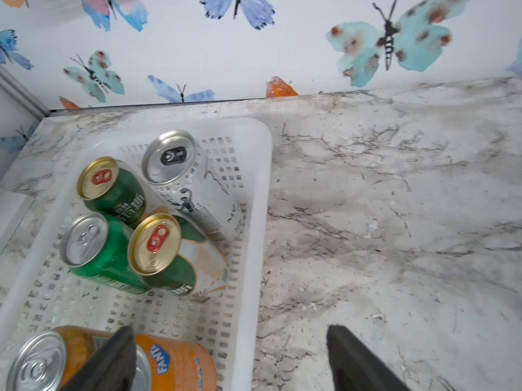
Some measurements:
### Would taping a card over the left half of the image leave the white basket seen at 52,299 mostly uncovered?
no

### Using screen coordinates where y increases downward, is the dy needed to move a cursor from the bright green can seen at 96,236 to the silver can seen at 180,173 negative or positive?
negative

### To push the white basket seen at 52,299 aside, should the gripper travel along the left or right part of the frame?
left

